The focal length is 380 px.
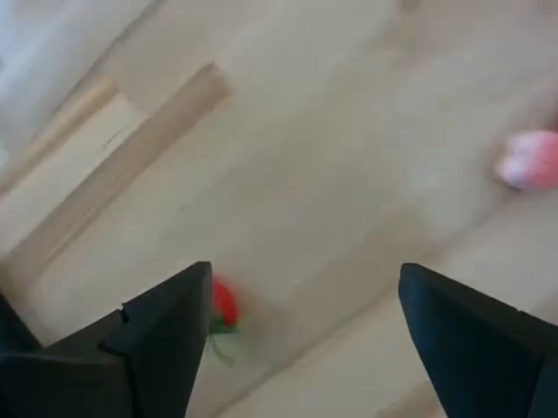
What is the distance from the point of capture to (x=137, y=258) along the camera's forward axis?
23.2cm

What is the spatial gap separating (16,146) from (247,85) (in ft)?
0.51

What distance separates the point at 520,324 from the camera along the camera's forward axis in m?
0.07

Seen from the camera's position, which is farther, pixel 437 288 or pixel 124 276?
pixel 124 276

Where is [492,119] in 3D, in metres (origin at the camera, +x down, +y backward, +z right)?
(-0.048, -0.200, 0.113)

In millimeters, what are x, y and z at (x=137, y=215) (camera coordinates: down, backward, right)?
(4, -230, -87)

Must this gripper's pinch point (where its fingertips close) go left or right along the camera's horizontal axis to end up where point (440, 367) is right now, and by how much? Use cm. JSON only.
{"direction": "right", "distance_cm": 2.9}

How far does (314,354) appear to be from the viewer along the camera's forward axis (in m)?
0.22

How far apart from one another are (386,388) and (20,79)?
0.29 metres

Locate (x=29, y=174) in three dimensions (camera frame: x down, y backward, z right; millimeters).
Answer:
(-22, -238, -161)

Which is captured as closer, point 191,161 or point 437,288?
point 437,288

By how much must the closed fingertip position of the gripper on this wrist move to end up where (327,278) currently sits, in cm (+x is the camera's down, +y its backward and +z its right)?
(2.0, -10.7, 1.9)

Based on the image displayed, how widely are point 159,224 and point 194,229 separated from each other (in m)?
0.02

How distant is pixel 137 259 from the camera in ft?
0.76

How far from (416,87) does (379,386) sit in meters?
0.17

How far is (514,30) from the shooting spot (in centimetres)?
19.6

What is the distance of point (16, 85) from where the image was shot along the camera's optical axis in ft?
0.77

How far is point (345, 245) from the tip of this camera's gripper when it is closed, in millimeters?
109

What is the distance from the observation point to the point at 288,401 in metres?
0.23

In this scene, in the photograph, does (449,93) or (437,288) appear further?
(449,93)

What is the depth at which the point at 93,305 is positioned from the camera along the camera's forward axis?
23.8 cm

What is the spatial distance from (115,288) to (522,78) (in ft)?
0.86

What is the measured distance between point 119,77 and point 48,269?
0.433 ft

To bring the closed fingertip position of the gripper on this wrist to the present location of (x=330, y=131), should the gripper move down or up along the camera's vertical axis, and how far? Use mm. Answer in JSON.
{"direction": "up", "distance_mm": 63}

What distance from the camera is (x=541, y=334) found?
65mm
